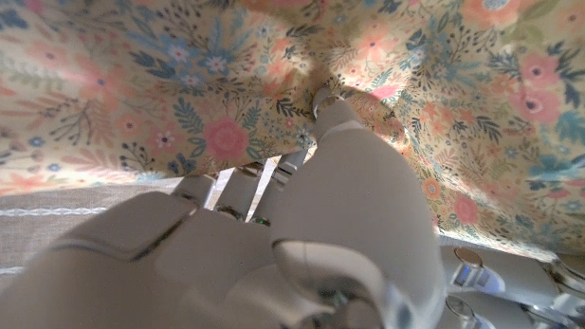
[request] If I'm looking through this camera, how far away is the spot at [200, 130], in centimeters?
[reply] 10.7 centimeters
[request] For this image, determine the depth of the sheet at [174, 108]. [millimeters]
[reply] 102 millimeters
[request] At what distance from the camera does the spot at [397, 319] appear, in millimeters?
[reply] 46 millimeters
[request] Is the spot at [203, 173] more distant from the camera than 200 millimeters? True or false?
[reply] false
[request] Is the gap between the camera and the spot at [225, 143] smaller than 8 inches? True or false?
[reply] true
